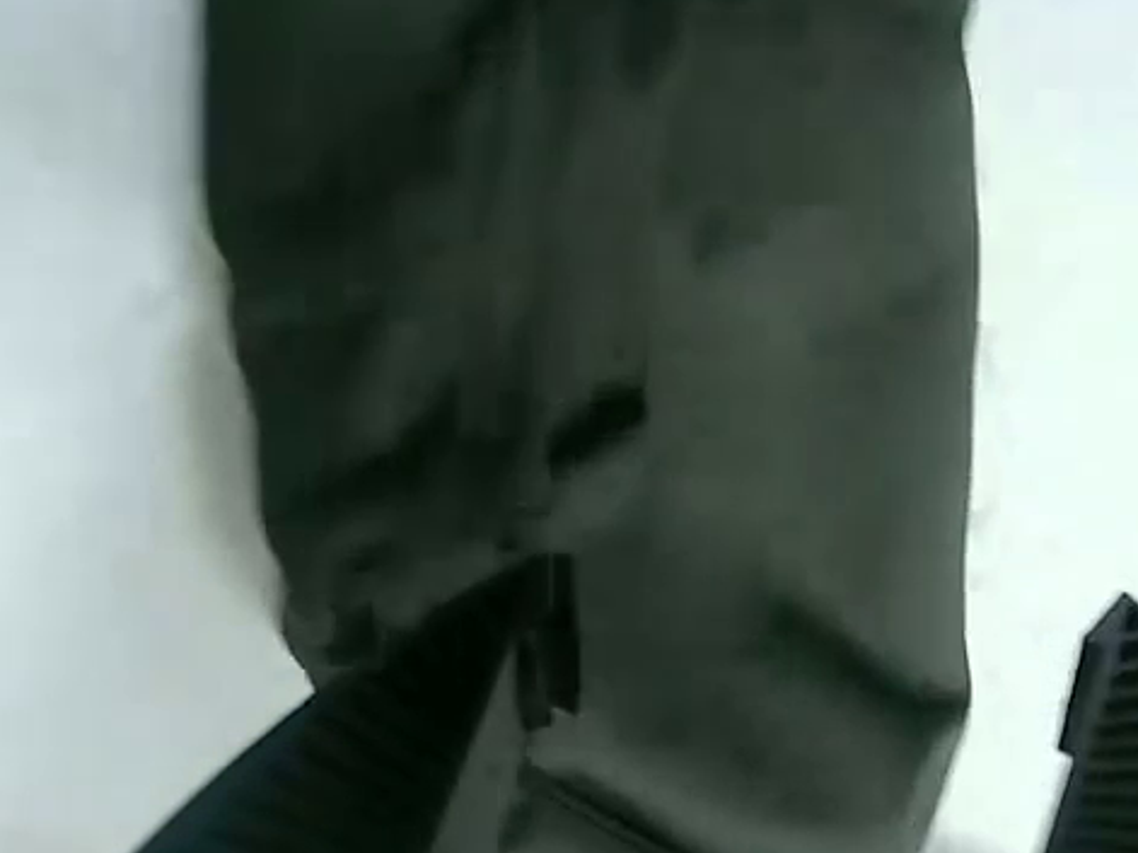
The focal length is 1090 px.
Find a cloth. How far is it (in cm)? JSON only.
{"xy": [590, 172], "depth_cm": 21.1}
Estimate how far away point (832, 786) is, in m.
0.24
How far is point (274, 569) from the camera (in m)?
0.23
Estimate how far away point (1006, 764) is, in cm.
25.6
